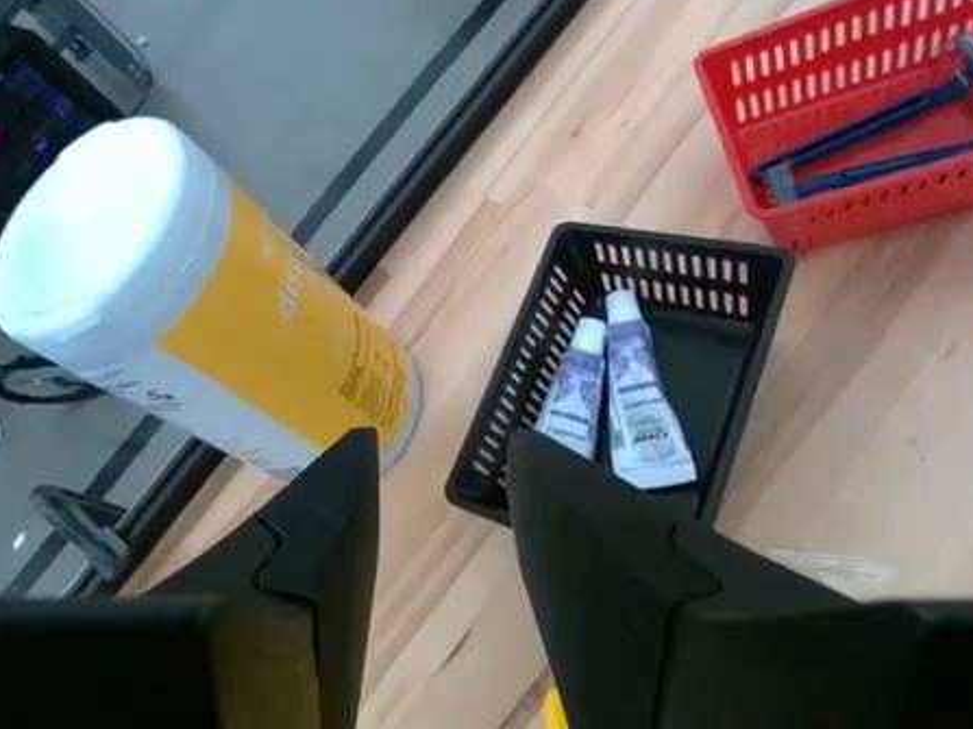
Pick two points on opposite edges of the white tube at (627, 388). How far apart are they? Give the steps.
Physical size ≈ 8.2 cm
Opposite edges: (607, 328), (660, 487)
Size in pixels = √((660 - 607)² + (487 - 328)²) = 168 px
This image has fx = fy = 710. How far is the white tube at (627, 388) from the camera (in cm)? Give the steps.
Distance = focal length × physical size / size in pixels = 710 × 8.2 / 168 = 34.7 cm
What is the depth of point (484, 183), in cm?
47.2
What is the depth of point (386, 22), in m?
2.03
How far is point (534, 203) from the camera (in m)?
0.45
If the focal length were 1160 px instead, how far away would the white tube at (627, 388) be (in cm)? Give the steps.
Distance = focal length × physical size / size in pixels = 1160 × 8.2 / 168 = 56.6 cm
